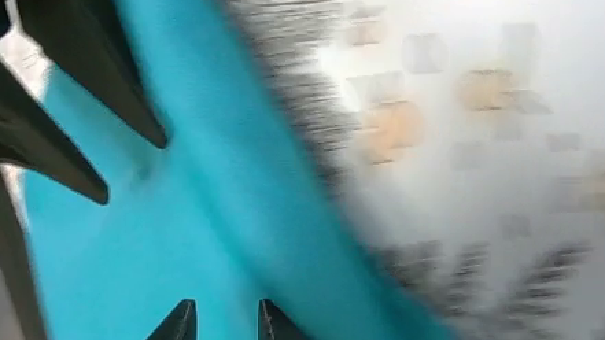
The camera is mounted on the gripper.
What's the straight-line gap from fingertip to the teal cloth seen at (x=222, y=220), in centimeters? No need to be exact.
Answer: Close to 4 centimeters.
